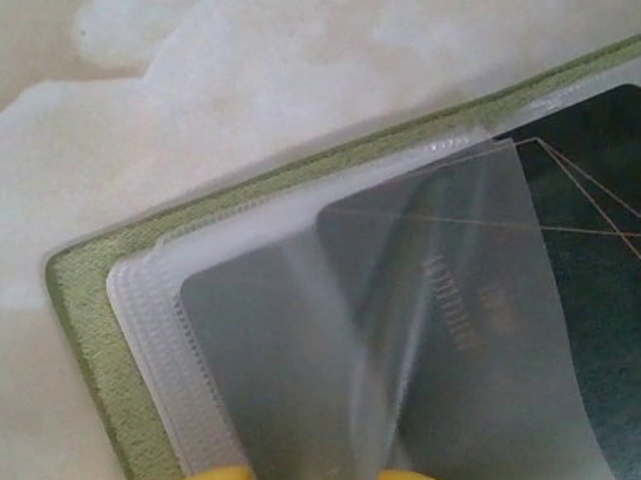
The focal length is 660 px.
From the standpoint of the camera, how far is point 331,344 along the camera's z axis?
106 mm

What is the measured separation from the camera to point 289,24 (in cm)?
11.9

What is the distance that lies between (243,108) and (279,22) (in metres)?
0.018

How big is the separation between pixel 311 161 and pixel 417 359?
3.8 centimetres

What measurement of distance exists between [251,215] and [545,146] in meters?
0.058

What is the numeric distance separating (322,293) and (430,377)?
23 millimetres

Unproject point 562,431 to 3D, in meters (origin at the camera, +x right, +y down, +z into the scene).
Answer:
(0.042, 0.033, 0.112)

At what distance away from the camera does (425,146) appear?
0.121 meters

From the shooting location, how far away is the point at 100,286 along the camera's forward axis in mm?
100

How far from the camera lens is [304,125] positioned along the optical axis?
0.379 ft

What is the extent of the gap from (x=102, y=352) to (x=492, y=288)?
66 millimetres

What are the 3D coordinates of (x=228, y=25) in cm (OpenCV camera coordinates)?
(-1.6, -3.8, 11.5)

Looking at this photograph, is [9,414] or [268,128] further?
[268,128]

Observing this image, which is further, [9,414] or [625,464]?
[625,464]

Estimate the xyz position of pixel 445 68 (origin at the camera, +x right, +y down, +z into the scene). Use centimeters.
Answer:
(2.4, -3.3, 12.6)

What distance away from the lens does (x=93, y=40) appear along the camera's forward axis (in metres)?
0.108

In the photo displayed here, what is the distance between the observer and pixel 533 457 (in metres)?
0.110

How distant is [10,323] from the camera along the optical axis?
95 mm

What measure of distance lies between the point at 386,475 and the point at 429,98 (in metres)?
0.070

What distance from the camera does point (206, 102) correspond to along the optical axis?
11.1 cm
